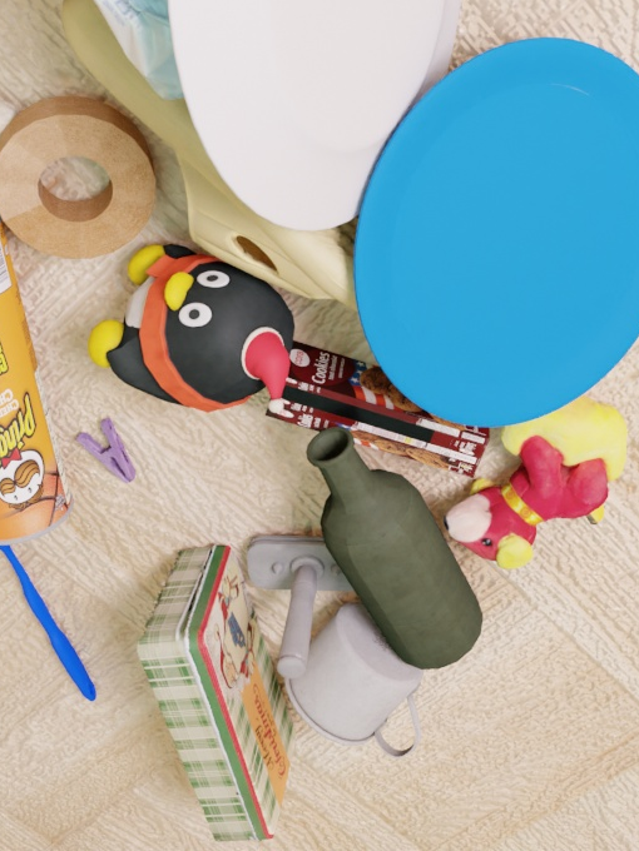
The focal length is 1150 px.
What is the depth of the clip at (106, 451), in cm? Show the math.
Edges: (99, 423), (134, 479)
Actual size ≈ 4.7 cm
Size in the image = √((134 − 99)² + (479 − 423)²) = 66 px
Distance = focal length × actual size / size in the image = 1150 × 4.7 / 66 = 81.9 cm
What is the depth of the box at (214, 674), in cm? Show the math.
Edges: (172, 567), (272, 836)
Actual size ≈ 21.3 cm
Size in the image = √((272 − 172)² + (836 − 567)²) = 287 px
Distance = focal length × actual size / size in the image = 1150 × 21.3 / 287 = 85.3 cm
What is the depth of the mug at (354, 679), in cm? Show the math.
Edges: (310, 641), (415, 745)
Actual size ≈ 10.9 cm
Size in the image = √((415 − 310)² + (745 − 641)²) = 148 px
Distance = focal length × actual size / size in the image = 1150 × 10.9 / 148 = 84.7 cm
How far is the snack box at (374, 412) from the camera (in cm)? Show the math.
Edges: (286, 379), (488, 443)
Actual size ≈ 13.9 cm
Size in the image = √((488 − 286)² + (443 − 379)²) = 212 px
Distance = focal length × actual size / size in the image = 1150 × 13.9 / 212 = 75.4 cm
